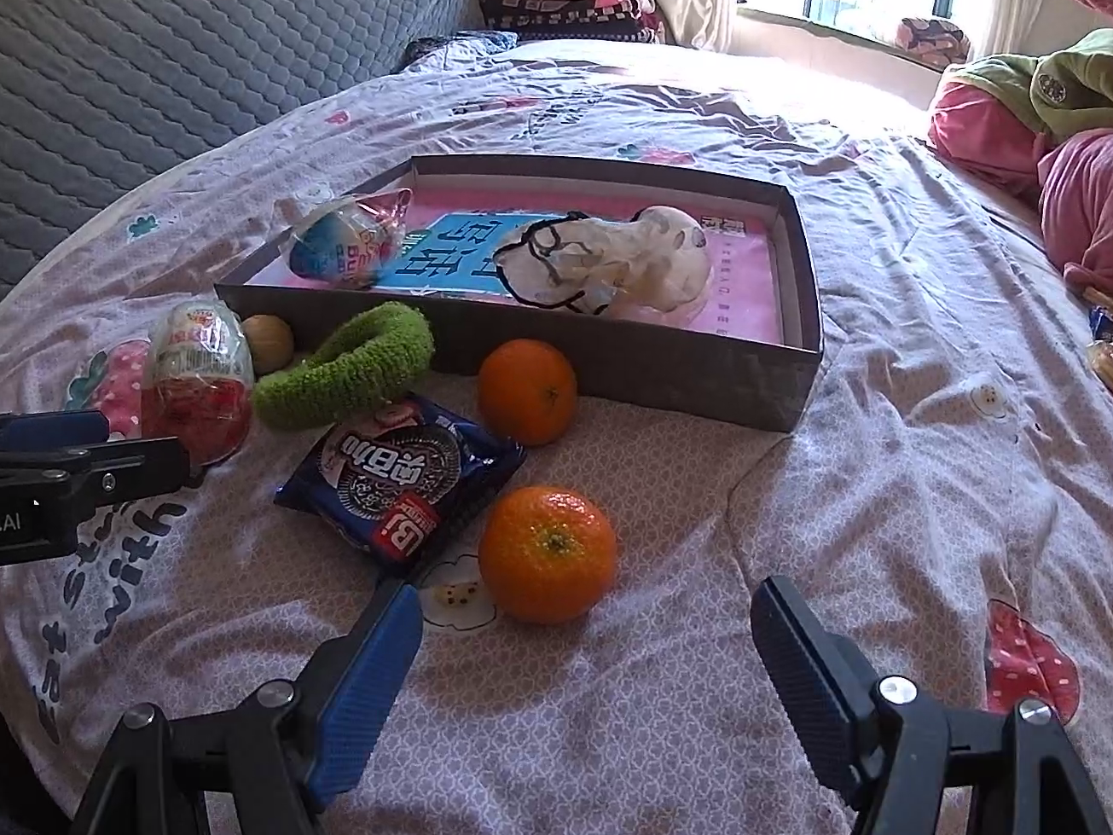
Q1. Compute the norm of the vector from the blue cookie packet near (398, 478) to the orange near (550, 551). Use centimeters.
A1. 5.5 centimeters

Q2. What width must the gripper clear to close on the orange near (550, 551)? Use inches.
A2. 1.5 inches

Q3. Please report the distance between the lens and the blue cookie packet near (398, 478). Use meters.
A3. 0.156 meters

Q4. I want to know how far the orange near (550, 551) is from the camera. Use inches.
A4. 5.4 inches

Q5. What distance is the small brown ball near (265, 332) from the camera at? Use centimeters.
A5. 21.2 centimeters

